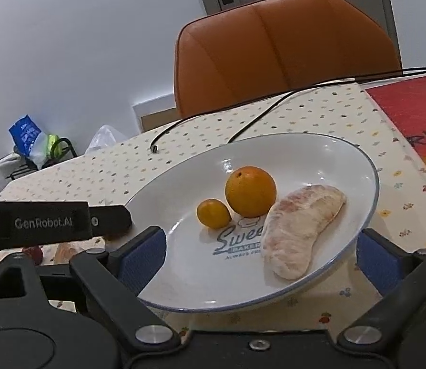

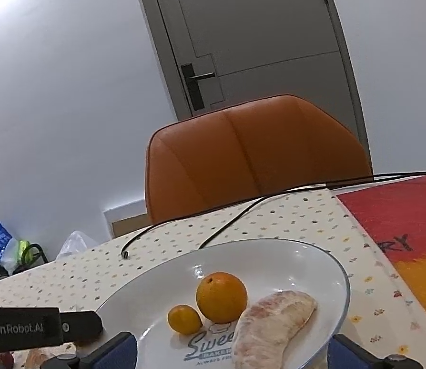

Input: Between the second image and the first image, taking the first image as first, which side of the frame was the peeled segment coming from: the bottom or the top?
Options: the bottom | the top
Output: the top
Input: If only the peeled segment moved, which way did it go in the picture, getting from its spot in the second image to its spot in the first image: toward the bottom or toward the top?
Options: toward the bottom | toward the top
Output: toward the top
